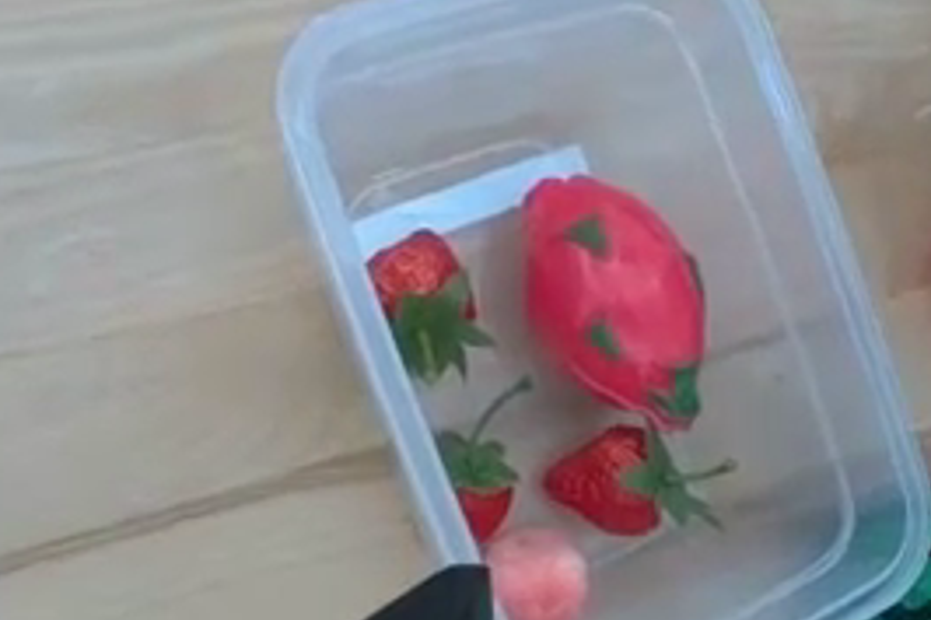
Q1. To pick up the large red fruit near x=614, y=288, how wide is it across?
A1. 4.8 centimetres

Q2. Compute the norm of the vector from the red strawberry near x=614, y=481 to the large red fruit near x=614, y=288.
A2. 5.3 centimetres

